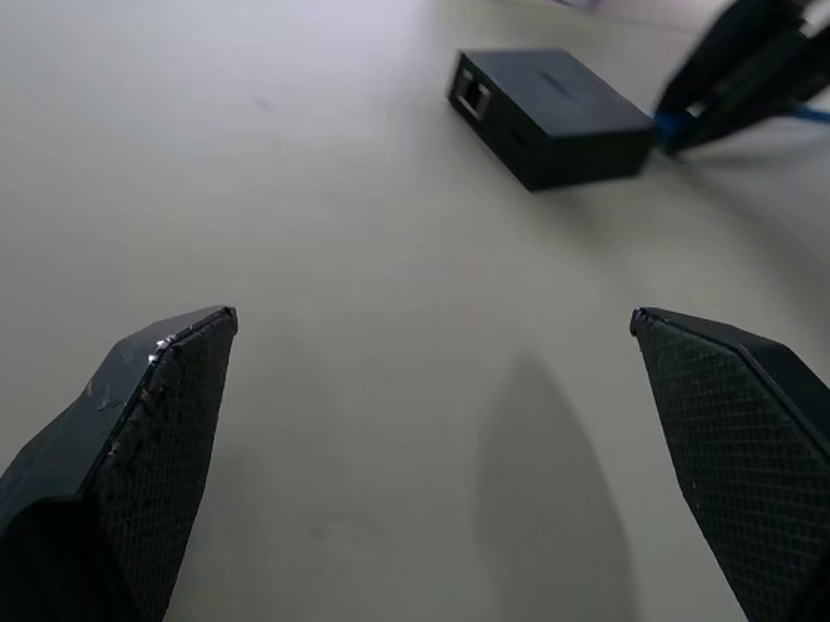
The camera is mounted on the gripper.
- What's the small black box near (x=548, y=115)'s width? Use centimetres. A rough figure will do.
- 7cm
